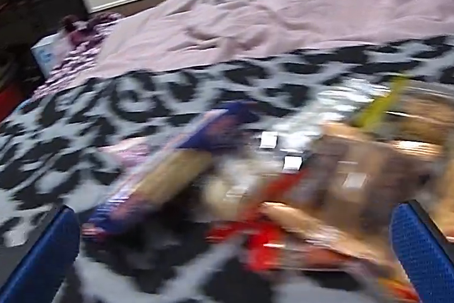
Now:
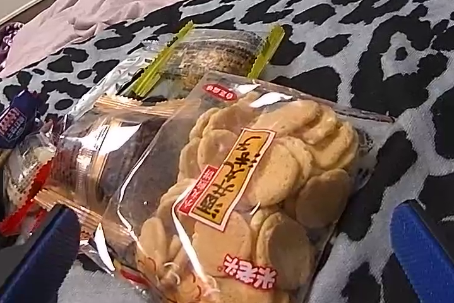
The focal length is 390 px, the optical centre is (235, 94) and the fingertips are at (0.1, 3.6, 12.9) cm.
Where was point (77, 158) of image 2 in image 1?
[331, 180]
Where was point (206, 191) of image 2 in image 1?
out of view
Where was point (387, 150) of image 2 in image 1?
out of view
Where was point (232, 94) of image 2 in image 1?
out of view
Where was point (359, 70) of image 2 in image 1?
out of view
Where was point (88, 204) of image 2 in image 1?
[340, 225]
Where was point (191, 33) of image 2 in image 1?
[411, 83]
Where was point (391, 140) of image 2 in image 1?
out of view
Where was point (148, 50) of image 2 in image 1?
[353, 86]
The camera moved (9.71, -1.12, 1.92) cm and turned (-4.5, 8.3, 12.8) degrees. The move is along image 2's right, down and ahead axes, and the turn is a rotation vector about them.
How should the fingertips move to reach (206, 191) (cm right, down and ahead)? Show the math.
Same point in image 1: out of view, so can't triangulate
Depth ≈ 12.6 cm
Right of the camera = (x - centre x) * depth / focal length = (206 - 235) * 12.6 / 390 = -0.9 cm
Down from the camera = (y - centre y) * depth / focal length = (191 - 94) * 12.6 / 390 = 3.1 cm
From the fingertips = (right, down, depth) - fingertips = (-0.9, 3.1, 12.6) - (0.1, 3.6, 12.9) = (-1.0, -0.5, -0.3) cm
Between the fingers? yes
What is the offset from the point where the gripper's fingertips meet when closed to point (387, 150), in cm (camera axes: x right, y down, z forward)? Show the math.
Same point in image 1: out of view, so can't triangulate
Depth ≈ 13.6 cm
Right of the camera ≈ 5.6 cm
Down from the camera ≈ 2.1 cm
From the fingertips = (right, down, depth) - fingertips = (5.6, 2.1, 13.6) - (0.1, 3.6, 12.9) = (5.5, -1.5, 0.7) cm
Between the fingers? no
